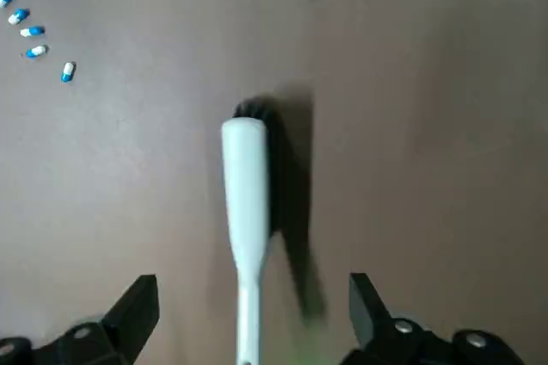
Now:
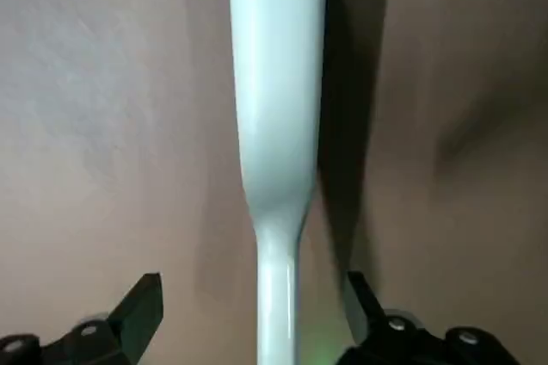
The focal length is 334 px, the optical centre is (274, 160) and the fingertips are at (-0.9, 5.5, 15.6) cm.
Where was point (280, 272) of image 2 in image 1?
[250, 294]
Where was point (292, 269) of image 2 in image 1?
[257, 293]
